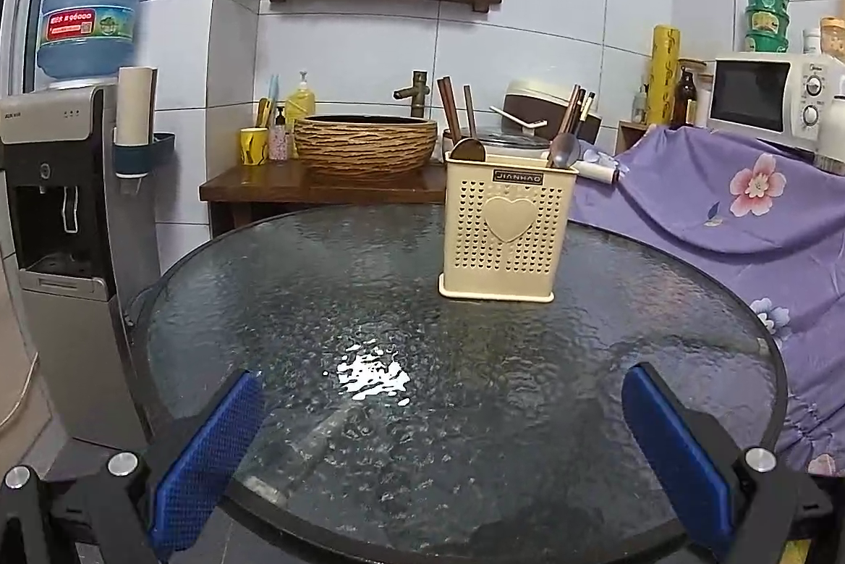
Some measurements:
Query: How wide is the woven basket at pixel (347,146) from the gripper's point of view (m)?
Result: 0.14 meters
Query: Quick question, how long is the woven basket at pixel (347,146) (m)?
Result: 0.35 meters
Query: In terms of distance to the camera, which is greater: the cream perforated utensil holder or the purple floral cloth?
Result: the purple floral cloth
Query: What's the camera's distance to the woven basket at pixel (347,146) (m)?
Result: 1.01 meters
